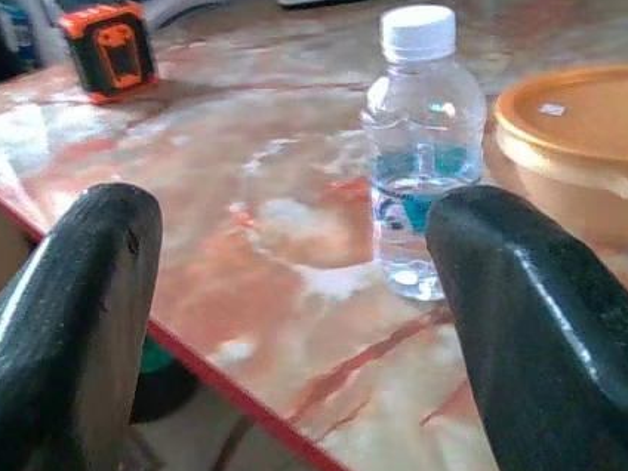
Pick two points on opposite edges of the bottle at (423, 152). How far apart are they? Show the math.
Actual size: about 13.7 cm
Edges: (423, 5), (423, 301)
Apparent size = 301 - 5 = 296 px
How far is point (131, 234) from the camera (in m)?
0.086
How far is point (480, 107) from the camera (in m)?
0.260
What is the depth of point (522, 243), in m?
0.077
